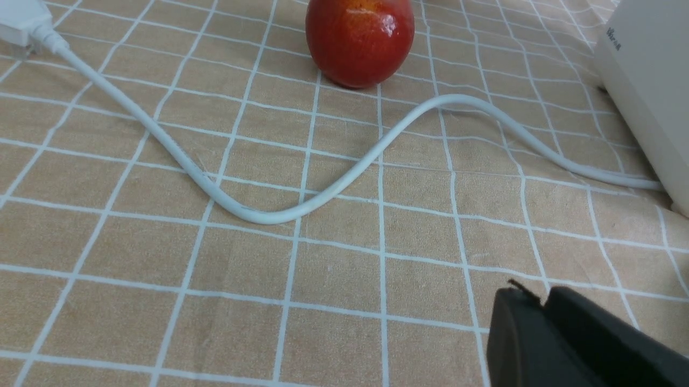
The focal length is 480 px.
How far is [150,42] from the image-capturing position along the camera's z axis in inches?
13.07

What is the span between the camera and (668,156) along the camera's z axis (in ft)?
1.11

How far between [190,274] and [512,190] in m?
0.21

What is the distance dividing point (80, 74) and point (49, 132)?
2.07 inches

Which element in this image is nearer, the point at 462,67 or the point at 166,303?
the point at 166,303

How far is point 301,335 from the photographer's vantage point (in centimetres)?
21.2

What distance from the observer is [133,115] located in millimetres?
270

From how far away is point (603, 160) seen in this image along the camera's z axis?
0.37 meters

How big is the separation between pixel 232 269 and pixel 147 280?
0.120 feet

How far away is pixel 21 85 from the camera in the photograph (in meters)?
0.27

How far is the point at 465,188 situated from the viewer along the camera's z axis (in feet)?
1.04

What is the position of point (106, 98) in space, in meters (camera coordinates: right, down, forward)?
(-0.138, -0.058, 0.279)

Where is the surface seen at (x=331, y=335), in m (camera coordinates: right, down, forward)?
(-0.007, 0.061, 0.216)

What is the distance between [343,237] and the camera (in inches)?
10.19

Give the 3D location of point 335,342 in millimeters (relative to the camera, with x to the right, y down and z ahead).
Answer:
(-6, 63, 214)

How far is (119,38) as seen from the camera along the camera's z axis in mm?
325

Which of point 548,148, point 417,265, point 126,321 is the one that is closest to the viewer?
point 126,321

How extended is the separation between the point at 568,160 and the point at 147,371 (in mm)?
294

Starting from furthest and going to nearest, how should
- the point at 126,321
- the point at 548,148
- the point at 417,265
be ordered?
the point at 548,148 > the point at 417,265 > the point at 126,321

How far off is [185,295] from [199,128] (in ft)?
0.37

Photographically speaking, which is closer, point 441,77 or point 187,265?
point 187,265

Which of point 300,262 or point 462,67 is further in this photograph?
point 462,67

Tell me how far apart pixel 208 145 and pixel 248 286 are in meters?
0.10
